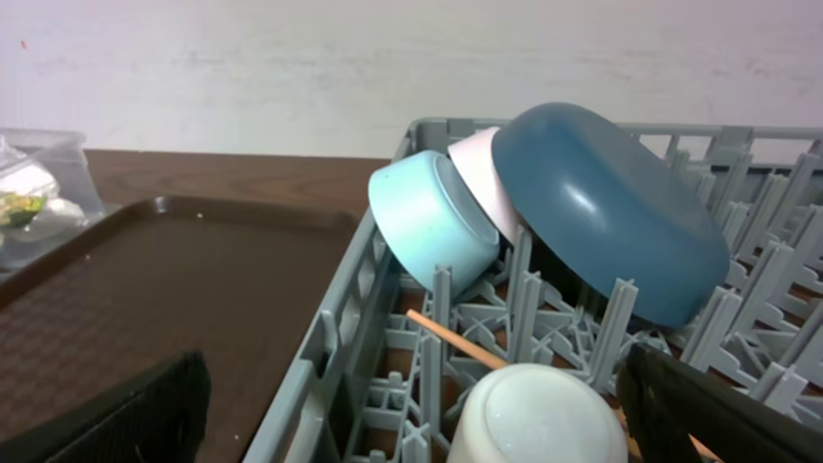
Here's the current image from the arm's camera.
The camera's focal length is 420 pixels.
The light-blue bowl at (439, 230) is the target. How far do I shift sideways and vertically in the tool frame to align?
2.0 centimeters to the right, then 4.8 centimeters down
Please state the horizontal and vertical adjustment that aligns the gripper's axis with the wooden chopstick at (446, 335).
1.9 centimeters to the right, then 6.3 centimeters down
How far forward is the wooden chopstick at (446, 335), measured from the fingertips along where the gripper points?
approx. 9.6 centimeters
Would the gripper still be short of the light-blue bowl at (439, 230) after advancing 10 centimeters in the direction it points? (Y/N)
Y
